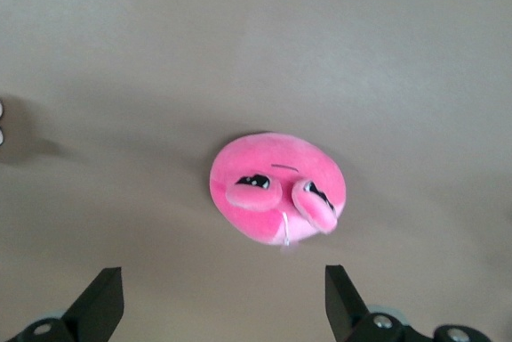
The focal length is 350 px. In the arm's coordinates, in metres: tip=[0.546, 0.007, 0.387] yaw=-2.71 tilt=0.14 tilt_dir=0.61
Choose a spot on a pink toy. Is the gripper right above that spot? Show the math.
Pink toy: at (277, 188)
Going straight down, the gripper lands at: (265, 164)
Gap right in the image: about 0.017 m
Gap up in the image: about -0.016 m
Image right, in the arm's axes = (cos(yaw), sin(yaw)) = (cos(-2.71), sin(-2.71)) = (-0.908, -0.418)
Image up, in the arm's axes = (-sin(yaw), cos(yaw)) = (0.418, -0.908)
Move = gap right * image right + gap up * image up = 0.017 * (-0.908, -0.418) + (-0.016) * (0.418, -0.908) = (-0.022, 0.007) m
Target = tip + move = (0.546, 0.007) + (-0.022, 0.007) = (0.524, 0.014) m
Length of the move = sqrt((-0.022)^2 + 0.007^2) = 0.023 m
Lined up (within 0.02 m)? 0.023 >= 0.02, so no
